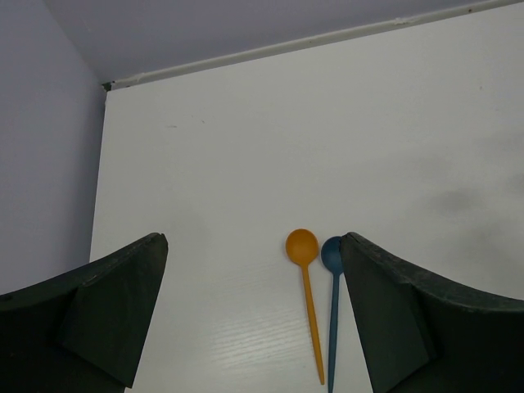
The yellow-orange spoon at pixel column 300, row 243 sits 26.9 centimetres from the gripper's fingertips.
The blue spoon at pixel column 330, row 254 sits 27.0 centimetres from the gripper's fingertips.
